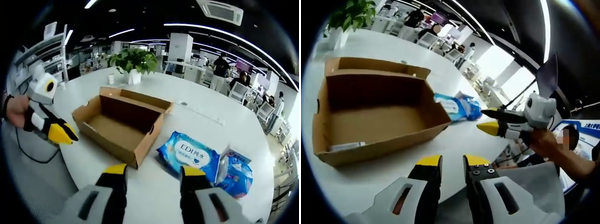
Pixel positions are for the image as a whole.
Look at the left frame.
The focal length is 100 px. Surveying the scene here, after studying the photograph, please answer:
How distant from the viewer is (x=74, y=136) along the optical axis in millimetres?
151

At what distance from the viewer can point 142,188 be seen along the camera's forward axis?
0.194 metres

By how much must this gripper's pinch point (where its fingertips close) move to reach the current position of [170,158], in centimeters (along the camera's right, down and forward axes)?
(3.0, 4.2, 10.7)

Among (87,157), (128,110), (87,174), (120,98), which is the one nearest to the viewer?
(87,174)

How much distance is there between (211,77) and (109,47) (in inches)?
238.86

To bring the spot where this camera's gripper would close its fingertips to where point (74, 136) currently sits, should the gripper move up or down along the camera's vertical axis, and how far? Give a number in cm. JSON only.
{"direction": "up", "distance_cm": 2.1}

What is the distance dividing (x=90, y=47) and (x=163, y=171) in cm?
683.8

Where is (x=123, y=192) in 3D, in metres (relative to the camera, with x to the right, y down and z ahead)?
(-0.026, 0.062, 0.064)

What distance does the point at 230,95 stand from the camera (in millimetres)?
1870

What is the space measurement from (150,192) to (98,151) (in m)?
0.194

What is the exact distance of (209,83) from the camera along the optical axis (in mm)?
2485

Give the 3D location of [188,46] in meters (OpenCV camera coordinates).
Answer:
(1.849, -3.952, 3.941)

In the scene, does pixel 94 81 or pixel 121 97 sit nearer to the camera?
pixel 121 97

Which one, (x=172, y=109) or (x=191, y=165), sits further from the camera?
(x=172, y=109)

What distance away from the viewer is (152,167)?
0.798 feet

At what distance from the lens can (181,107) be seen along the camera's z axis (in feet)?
1.629

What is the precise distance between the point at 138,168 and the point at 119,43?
23.113ft

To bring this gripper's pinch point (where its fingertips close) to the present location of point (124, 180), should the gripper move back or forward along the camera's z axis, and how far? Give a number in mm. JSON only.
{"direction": "back", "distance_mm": 49}

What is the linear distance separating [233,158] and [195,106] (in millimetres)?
376

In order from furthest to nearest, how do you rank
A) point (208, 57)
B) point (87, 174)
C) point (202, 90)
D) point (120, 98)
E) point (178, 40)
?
point (208, 57), point (178, 40), point (202, 90), point (120, 98), point (87, 174)

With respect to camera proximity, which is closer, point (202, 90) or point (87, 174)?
point (87, 174)

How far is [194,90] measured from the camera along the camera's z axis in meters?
0.741

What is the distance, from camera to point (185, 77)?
2900 mm

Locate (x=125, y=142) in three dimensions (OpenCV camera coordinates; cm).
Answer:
(-8.8, 7.0, 29.7)

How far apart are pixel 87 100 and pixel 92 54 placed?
20.291 feet

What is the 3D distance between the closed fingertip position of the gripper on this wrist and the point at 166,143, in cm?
13.2

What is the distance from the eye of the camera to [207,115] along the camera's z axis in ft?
1.530
